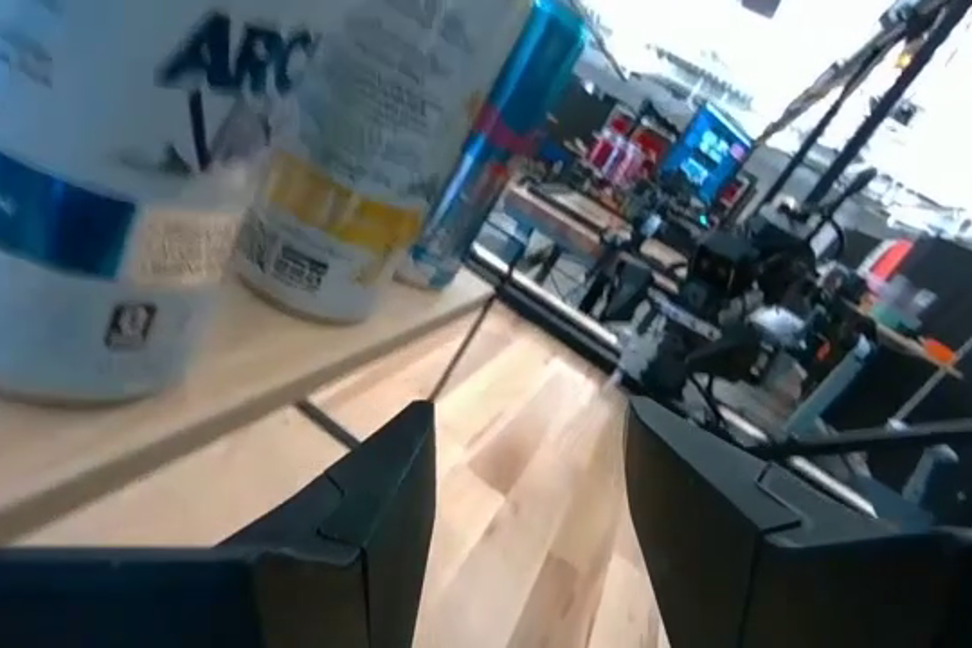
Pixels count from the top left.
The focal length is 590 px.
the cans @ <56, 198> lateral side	left
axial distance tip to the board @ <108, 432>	1 cm
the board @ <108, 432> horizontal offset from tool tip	9 cm to the left
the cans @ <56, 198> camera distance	10 cm
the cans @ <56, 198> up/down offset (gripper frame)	4 cm up
